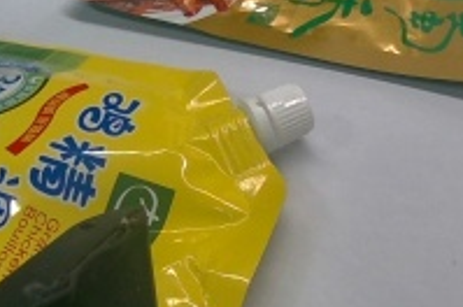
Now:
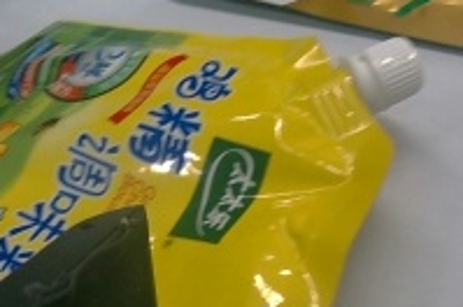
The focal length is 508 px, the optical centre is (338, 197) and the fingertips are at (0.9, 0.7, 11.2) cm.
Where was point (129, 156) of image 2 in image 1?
[30, 188]
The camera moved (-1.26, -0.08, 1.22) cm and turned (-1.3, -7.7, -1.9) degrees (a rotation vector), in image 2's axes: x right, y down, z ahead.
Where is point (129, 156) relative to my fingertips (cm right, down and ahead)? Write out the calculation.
In image 1: (30, 188)
Lens distortion: too large to triangulate
Depth ≈ 15.7 cm
Right of the camera = (x - centre x) · depth / focal length = (129 - 338) · 15.7 / 508 = -6.5 cm
Down from the camera = (y - centre y) · depth / focal length = (156 - 197) · 15.7 / 508 = -1.3 cm
From the fingertips = (right, down, depth) - fingertips = (-6.5, -1.3, 15.7) - (0.9, 0.7, 11.2) = (-7.4, -2.0, 4.5) cm
Between the fingers? no
